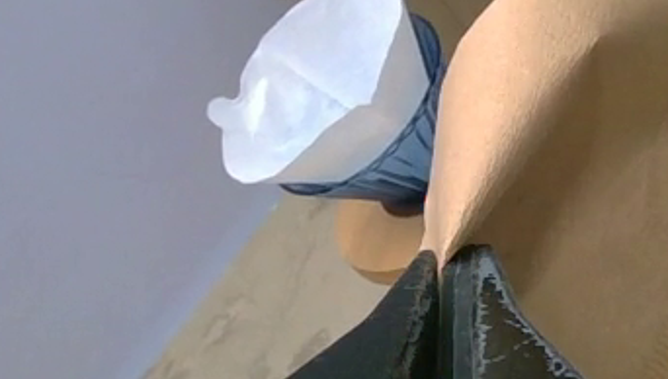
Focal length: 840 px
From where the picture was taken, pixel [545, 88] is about 14 cm away.
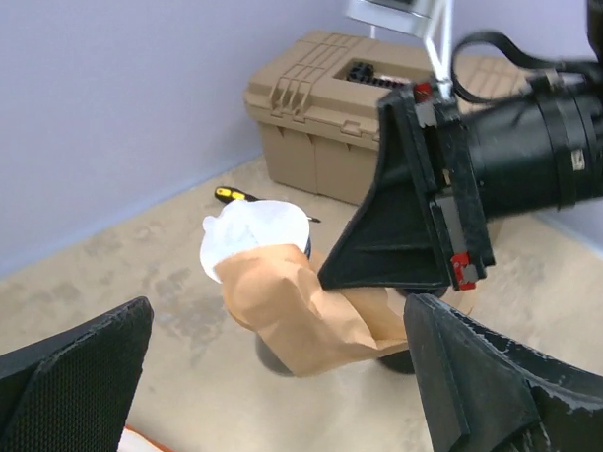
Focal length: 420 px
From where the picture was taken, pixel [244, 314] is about 29 cm away.
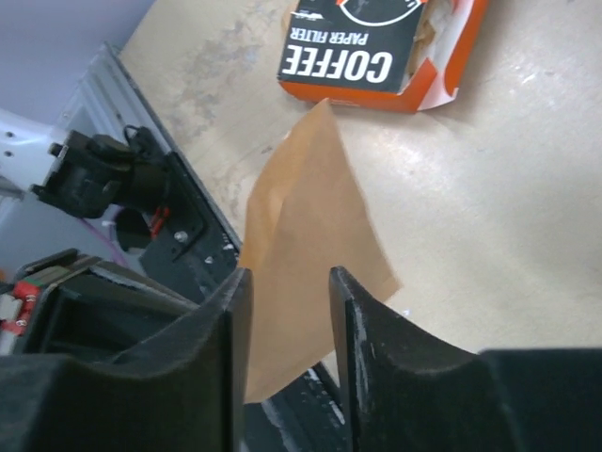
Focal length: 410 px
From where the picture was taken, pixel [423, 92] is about 35 cm away.
